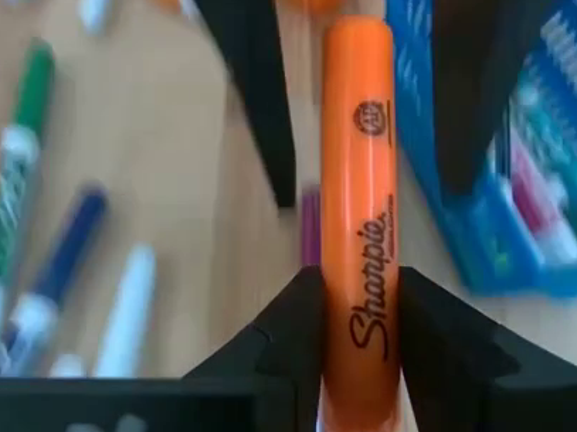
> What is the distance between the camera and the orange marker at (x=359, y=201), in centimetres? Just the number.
9.6
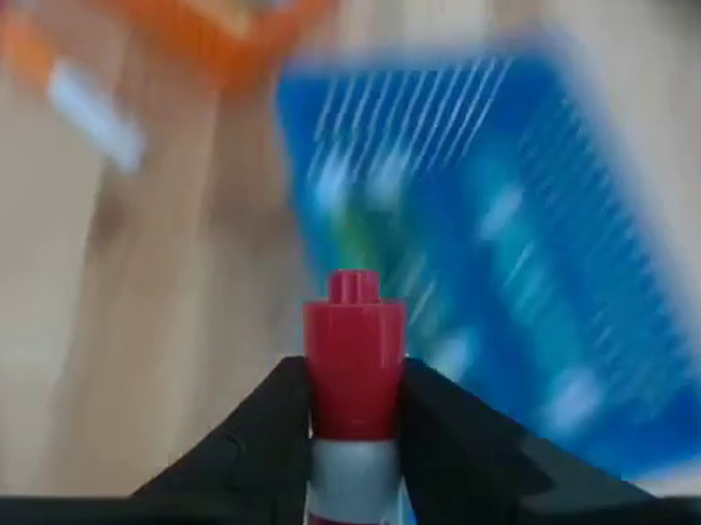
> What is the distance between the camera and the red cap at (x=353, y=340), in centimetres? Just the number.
9.5
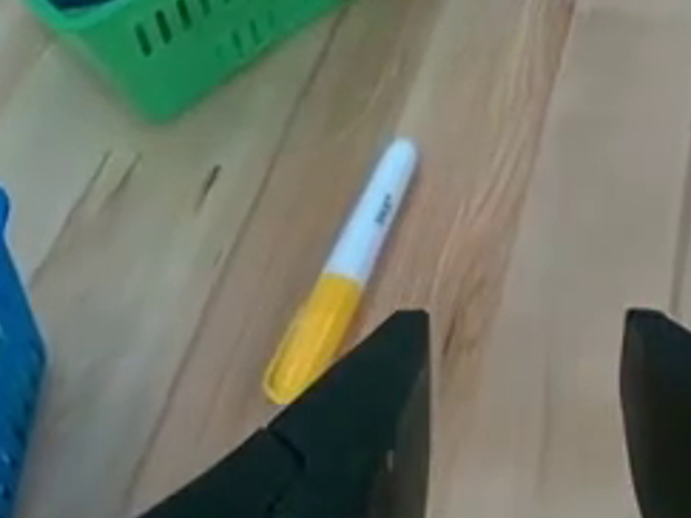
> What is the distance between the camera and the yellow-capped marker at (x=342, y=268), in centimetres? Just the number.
24.5
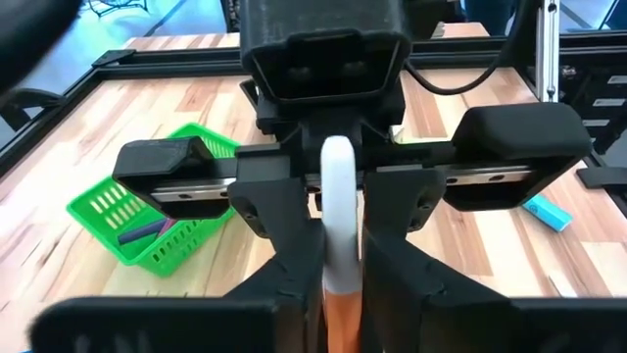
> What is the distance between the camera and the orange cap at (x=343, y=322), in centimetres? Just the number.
10.3
